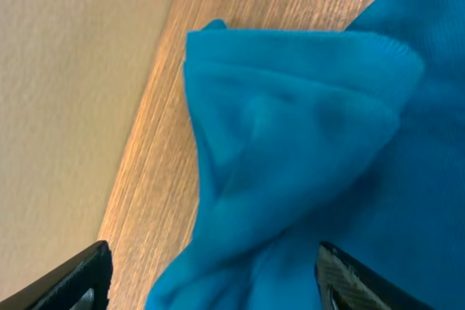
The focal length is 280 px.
How far is the cloth located at [342, 133] from my fingertips (cm)? Just the number.
6.8
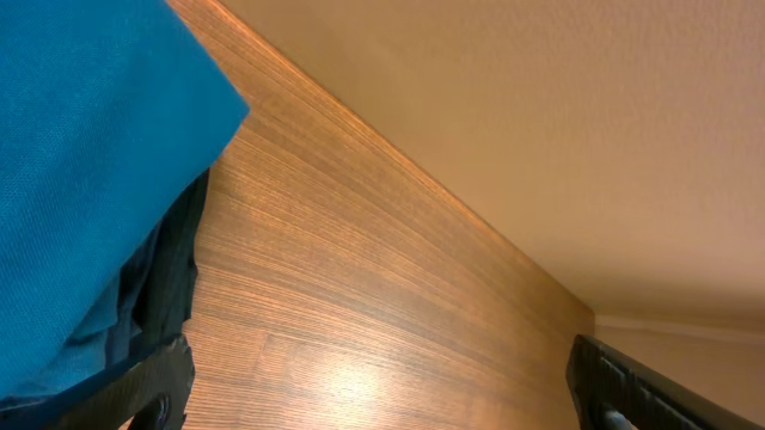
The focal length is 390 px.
How far is the black garment located at [163, 305] from my fingertips (cm)? Just the number.
22.6
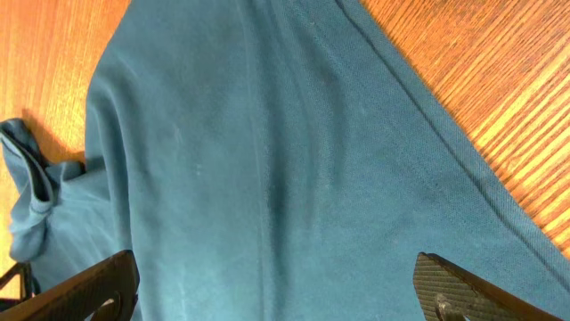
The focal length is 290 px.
How far is the cloth located at [286, 169] from my fingertips (cm)? Just the number.
13.2
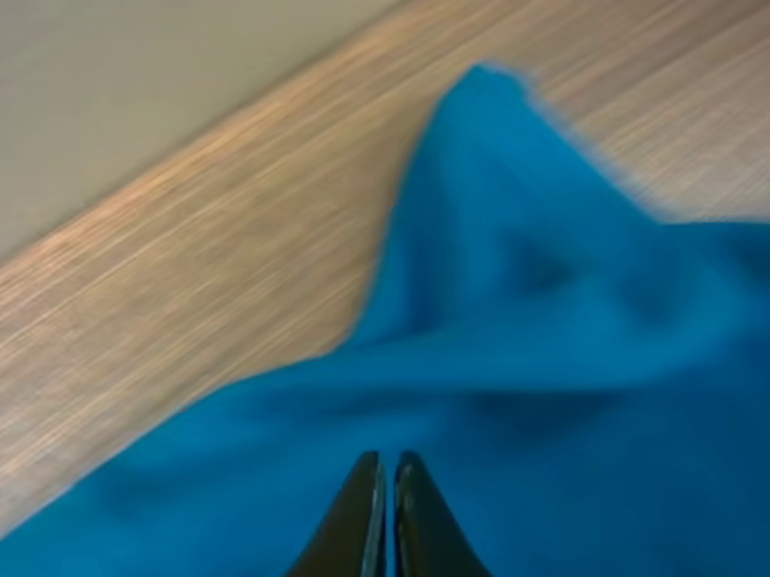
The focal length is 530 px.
How far is the cloth located at [635, 373] from my fingertips (cm)? Just the number.
10.2
